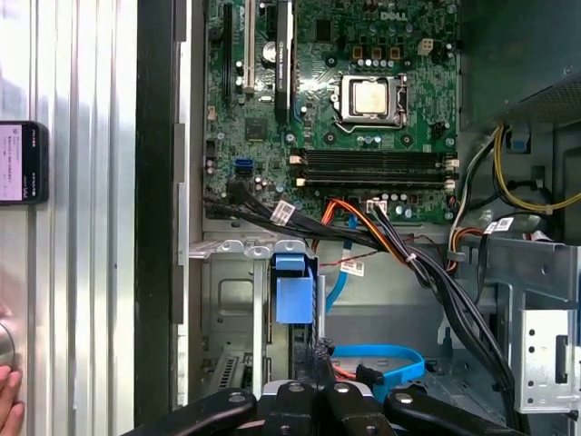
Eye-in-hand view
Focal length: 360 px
Relative to the camera, the point at (448, 354) is deeper than the point at (567, 28) by 141 mm.
From the lens, the point at (471, 181) is about 349 mm away.
In this image, the depth of the point at (248, 54) is roughly 331 mm.
The point at (26, 277) has a depth from the camera of 355 mm.
The depth of the point at (63, 134) is 354 mm.
In this image, the depth of the point at (36, 295) is roughly 356 mm.
The point at (26, 277) lies at a distance from the point at (448, 354) of about 434 mm.
